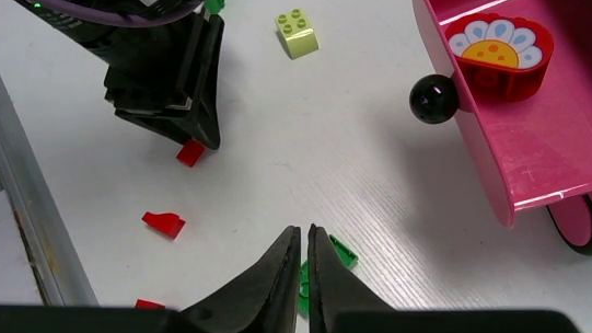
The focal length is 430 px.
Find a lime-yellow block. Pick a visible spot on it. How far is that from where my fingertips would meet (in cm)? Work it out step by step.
Where the fingertips would meet: pixel (304, 237), depth ≈ 14.9 cm
Lime-yellow block: pixel (297, 34), depth ≈ 45.5 cm
Forward = object depth − fingertip depth = 45.5 − 14.9 = 30.6 cm
Right of the fingertips ≈ -2.1 cm
Down from the fingertips ≈ -18.1 cm
Straight-line distance = √(forward² + right² + down²) = √(30.6² + (-2.1)² + (-18.1)²) = 35.6 cm
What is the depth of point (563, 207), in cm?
33.8
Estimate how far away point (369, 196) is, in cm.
39.1
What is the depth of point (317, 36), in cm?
47.5
